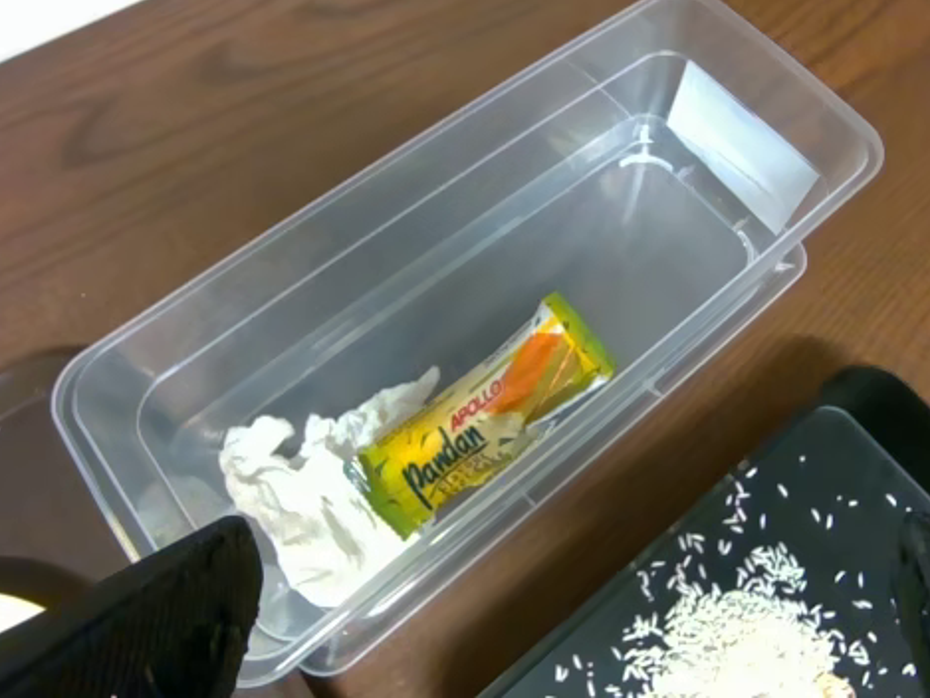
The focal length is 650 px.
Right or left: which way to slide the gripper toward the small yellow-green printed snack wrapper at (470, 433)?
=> left
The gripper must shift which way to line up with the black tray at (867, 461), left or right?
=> right
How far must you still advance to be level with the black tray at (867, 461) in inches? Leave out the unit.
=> 7.8
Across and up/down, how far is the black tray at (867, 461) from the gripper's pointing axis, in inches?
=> 6.0 right / 4.7 down
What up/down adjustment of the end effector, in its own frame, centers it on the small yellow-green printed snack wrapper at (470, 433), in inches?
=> 3.8 down
